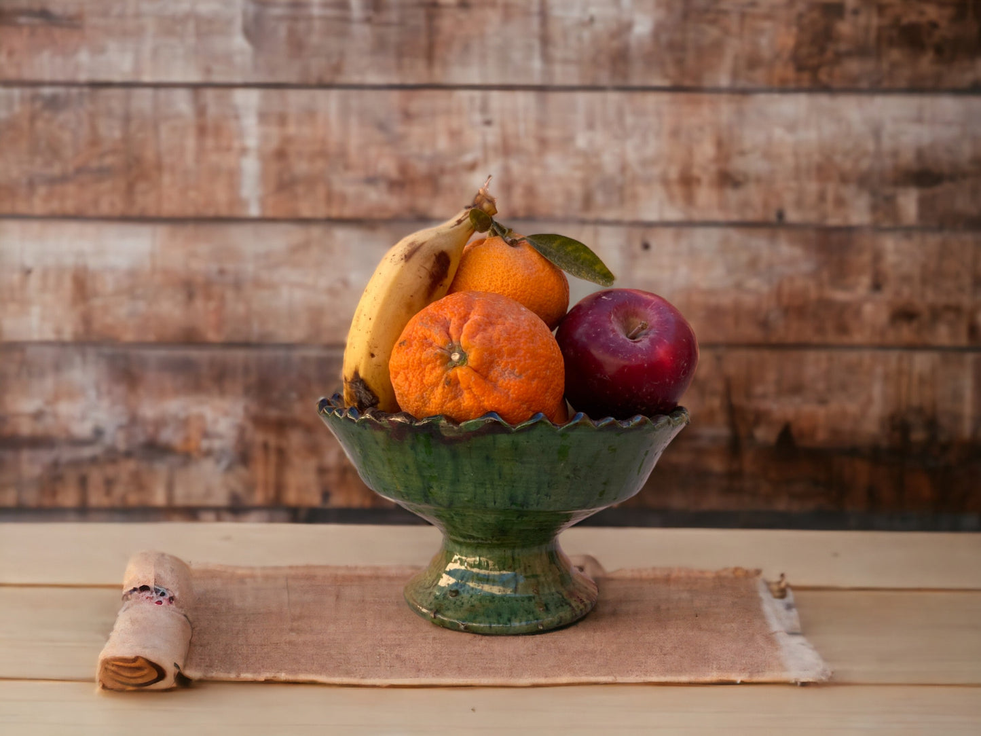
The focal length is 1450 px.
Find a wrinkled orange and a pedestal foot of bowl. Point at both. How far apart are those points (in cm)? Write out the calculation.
Wrinkled orange: at (478, 360), depth ≈ 65.4 cm
Pedestal foot of bowl: at (502, 588), depth ≈ 71.6 cm
Gap across the image ≈ 11.2 cm
Depth gap = 71.6 - 65.4 = 6.2 cm
Total distance = sqrt(gap across the image^2 + depth gap^2) = sqrt(11.2^2 + 6.2^2) = 12.8 cm
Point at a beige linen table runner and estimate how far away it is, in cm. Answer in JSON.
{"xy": [432, 656], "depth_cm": 68.5}
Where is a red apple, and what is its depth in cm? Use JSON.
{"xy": [626, 354], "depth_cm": 69.4}
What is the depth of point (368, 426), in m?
0.677
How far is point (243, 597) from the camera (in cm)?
75.9
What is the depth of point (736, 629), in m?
0.725
